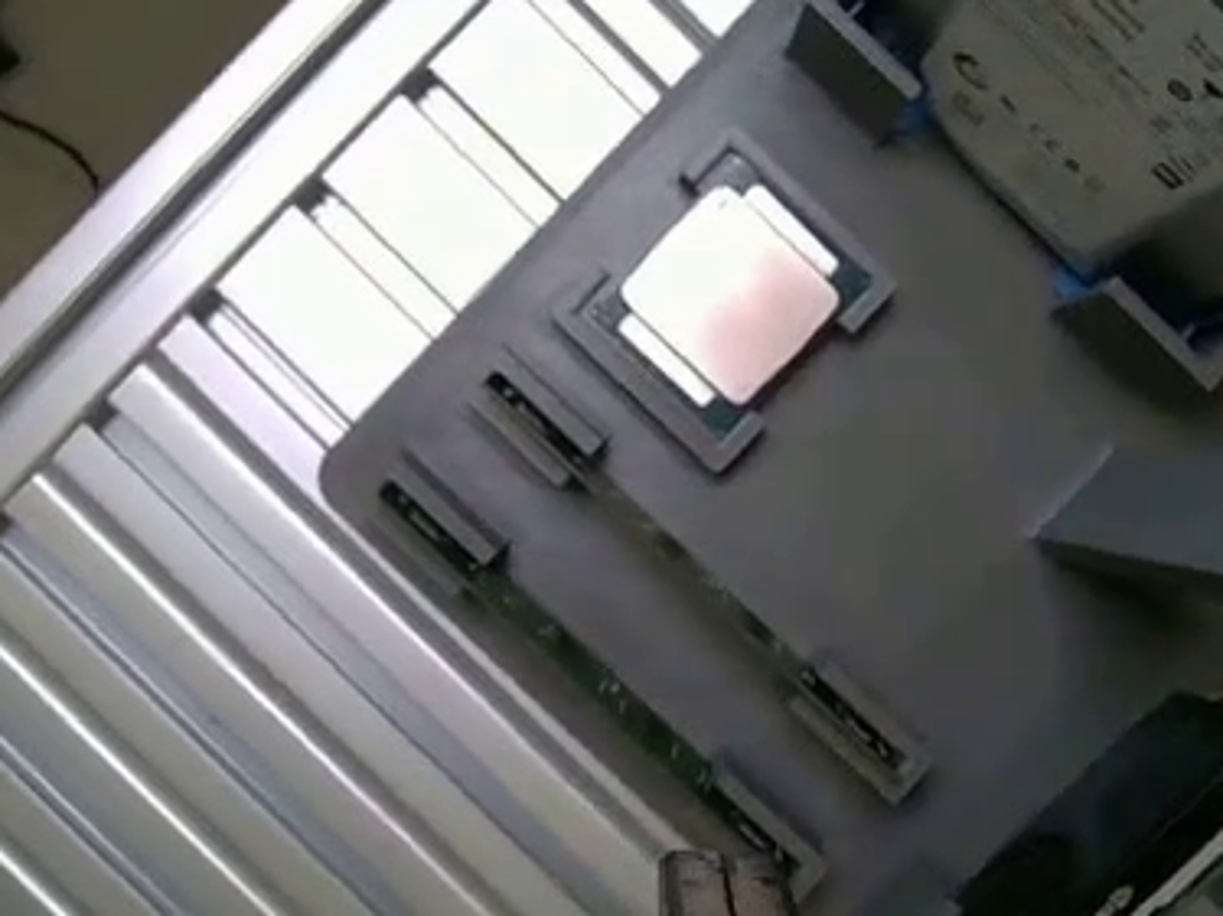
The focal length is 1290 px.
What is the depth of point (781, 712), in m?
0.326
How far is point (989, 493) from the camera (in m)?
0.324
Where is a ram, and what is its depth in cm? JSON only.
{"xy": [627, 689], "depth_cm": 32.5}
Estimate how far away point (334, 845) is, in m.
0.337
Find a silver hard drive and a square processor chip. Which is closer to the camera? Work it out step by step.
Silver hard drive: pixel (1143, 4), depth ≈ 21.3 cm
Square processor chip: pixel (725, 291), depth ≈ 30.9 cm
Compare the depths: 21.3 < 30.9
Closer: silver hard drive
